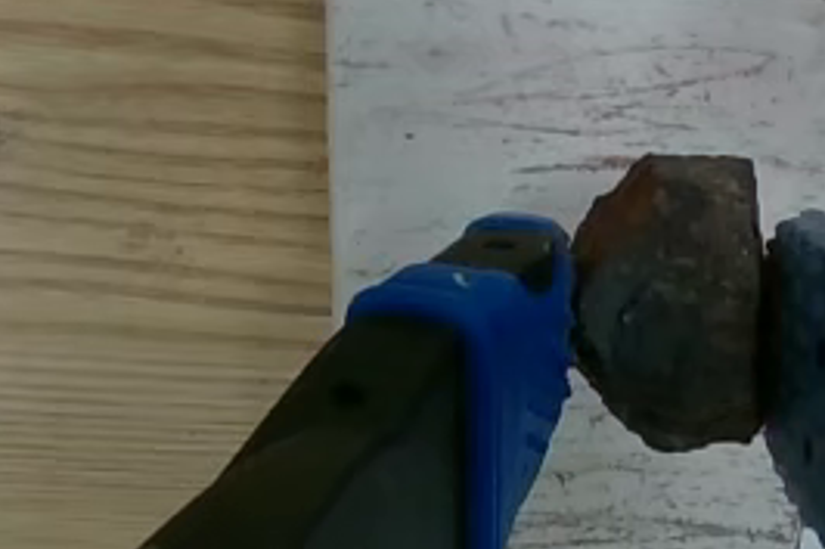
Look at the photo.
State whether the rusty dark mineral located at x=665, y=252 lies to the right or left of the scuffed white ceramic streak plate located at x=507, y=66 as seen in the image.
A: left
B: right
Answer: B
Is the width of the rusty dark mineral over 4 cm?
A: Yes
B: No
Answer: B
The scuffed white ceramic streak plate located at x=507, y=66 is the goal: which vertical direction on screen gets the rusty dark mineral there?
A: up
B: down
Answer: A
